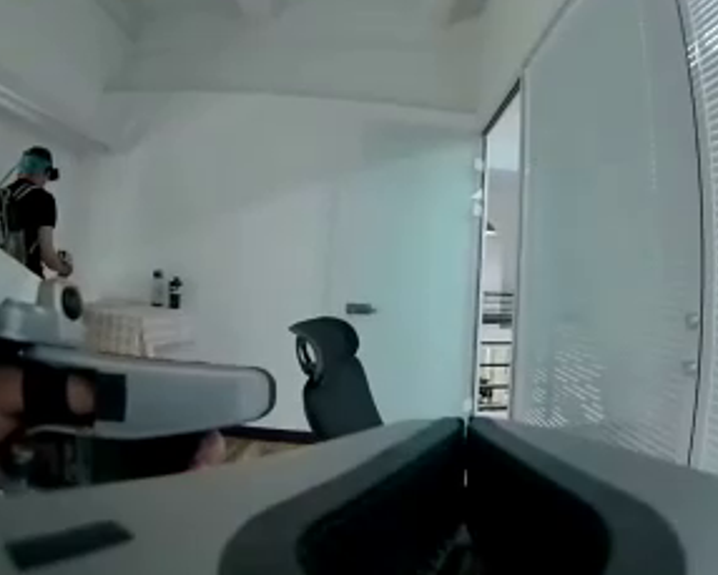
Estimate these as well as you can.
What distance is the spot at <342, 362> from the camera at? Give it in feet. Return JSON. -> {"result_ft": 4.1}
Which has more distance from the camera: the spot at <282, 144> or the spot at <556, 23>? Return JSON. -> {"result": "spot at <282, 144>"}
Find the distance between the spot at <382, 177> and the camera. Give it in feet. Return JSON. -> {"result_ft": 8.6}
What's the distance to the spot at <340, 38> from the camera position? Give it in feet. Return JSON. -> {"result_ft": 8.8}
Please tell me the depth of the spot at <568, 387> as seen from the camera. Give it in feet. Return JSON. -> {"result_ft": 3.8}
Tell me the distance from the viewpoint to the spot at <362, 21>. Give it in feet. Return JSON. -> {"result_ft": 8.8}
